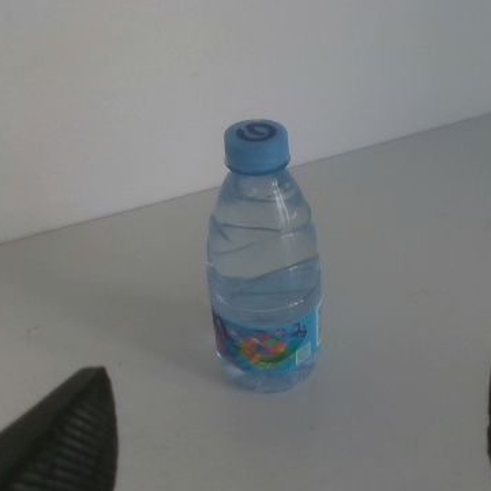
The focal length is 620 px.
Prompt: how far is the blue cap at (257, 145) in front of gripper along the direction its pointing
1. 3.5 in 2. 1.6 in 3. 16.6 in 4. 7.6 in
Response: 4

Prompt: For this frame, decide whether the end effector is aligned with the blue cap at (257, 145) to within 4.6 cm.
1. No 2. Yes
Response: 2

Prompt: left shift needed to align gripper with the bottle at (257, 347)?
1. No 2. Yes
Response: 2

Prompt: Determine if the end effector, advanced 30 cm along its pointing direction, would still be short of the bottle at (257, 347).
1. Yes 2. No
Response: 2

